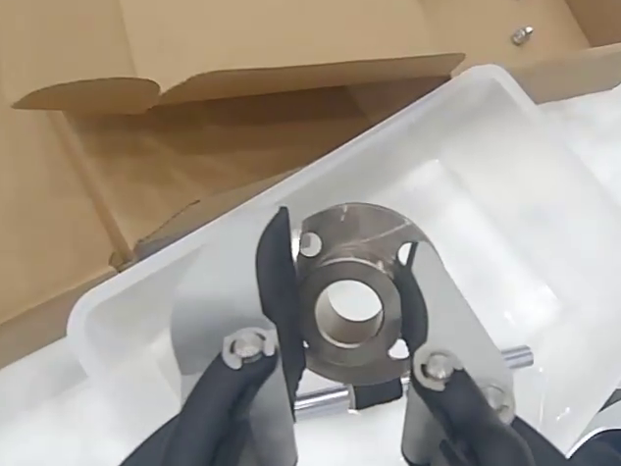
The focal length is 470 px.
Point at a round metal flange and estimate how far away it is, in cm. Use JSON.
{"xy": [349, 240], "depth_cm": 13.1}
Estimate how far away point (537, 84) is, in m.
0.363
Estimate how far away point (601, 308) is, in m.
0.326
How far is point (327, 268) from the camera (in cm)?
12.8
